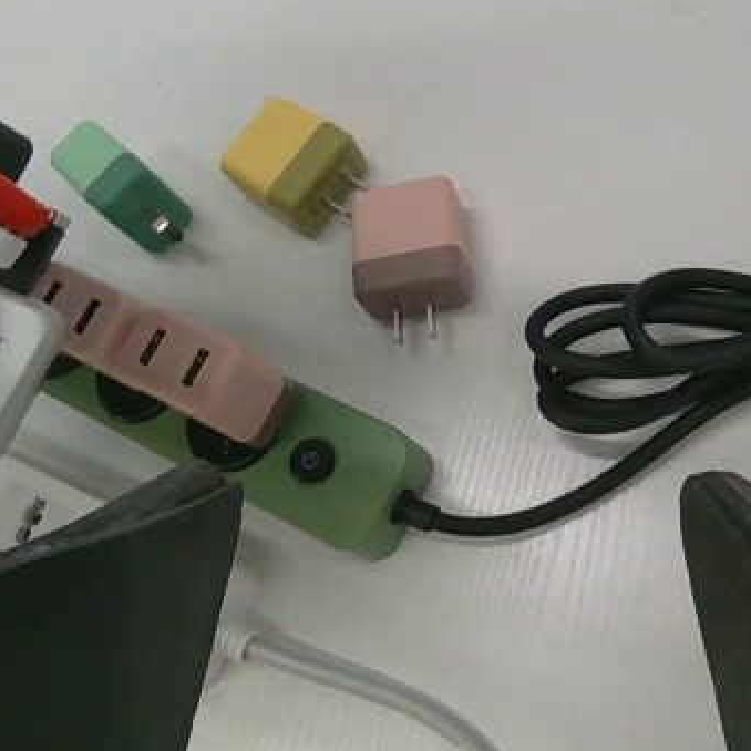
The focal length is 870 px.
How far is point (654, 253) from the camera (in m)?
0.323
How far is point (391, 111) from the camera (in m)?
0.371
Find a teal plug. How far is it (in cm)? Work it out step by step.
Location: (114, 182)
Edge pixels: (66, 136), (179, 243)
Size in the image = sqrt((179 - 66)^2 + (243 - 136)^2) = 156 px
Physical size: about 6.1 cm
Depth = focal length * physical size / size in the image = 870 * 6.1 / 156 = 34.0 cm
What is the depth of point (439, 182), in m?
0.325
